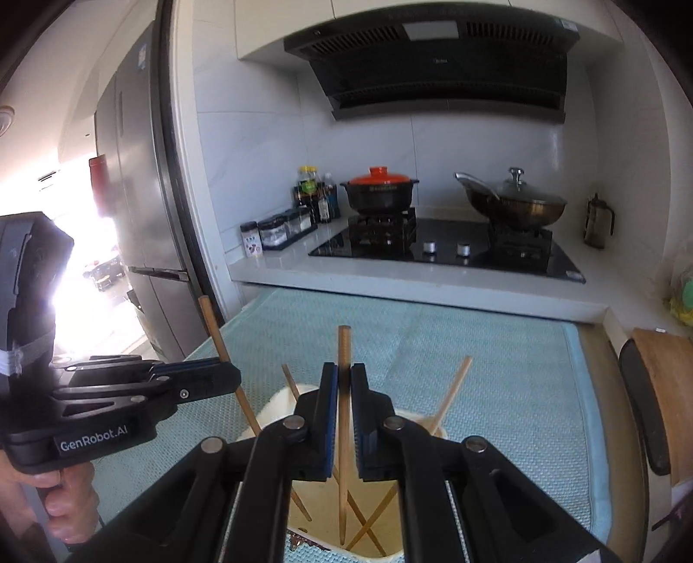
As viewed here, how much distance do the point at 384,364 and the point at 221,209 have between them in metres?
0.644

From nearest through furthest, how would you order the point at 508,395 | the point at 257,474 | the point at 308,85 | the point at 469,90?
the point at 257,474, the point at 508,395, the point at 469,90, the point at 308,85

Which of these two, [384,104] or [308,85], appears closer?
[384,104]

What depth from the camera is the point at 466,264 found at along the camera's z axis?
0.574 m

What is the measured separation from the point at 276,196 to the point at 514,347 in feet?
2.983

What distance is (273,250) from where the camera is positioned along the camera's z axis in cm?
84.0

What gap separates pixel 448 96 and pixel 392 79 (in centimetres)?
19.9

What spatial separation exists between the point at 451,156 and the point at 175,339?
1531 millimetres

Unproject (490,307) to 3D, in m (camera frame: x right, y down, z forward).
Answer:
(0.302, 0.016, 0.487)

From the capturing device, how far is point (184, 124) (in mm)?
518

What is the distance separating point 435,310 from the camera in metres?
0.530

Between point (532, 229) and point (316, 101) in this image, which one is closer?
point (532, 229)

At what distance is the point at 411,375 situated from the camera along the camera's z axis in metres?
0.398

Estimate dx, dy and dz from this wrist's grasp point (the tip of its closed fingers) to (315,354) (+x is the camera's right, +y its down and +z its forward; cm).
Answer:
(-5.0, 6.3, 34.3)

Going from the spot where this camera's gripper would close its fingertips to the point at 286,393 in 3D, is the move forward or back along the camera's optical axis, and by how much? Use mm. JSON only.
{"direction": "forward", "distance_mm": 111}

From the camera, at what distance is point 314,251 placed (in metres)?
0.760

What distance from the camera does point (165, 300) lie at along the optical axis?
1.028 meters

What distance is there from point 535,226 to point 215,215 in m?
0.896

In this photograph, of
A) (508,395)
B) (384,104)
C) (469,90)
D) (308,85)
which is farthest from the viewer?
(308,85)

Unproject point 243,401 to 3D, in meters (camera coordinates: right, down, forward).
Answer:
(-0.063, 0.065, 0.153)

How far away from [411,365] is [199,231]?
0.654m

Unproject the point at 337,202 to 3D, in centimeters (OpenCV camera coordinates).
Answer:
(-2.0, -41.8, 109.5)

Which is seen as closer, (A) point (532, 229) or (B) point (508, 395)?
(B) point (508, 395)

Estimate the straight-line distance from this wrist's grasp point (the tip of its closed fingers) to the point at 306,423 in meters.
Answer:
0.045

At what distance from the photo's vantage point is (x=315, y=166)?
1.077 metres

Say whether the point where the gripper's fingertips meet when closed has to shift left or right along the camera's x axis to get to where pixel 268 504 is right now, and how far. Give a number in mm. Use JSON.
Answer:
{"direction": "left", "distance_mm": 19}

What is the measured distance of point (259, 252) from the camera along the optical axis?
2.609 feet
